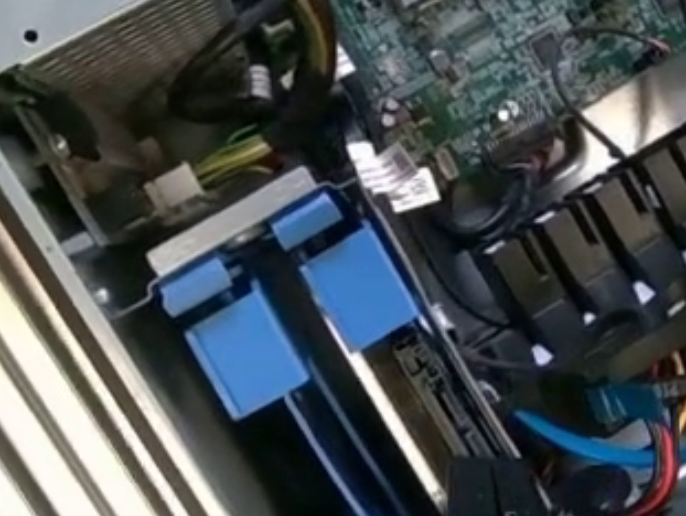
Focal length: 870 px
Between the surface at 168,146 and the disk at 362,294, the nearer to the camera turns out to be the disk at 362,294.
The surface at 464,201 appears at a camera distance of 0.363 meters.
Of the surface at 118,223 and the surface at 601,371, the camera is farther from the surface at 601,371.
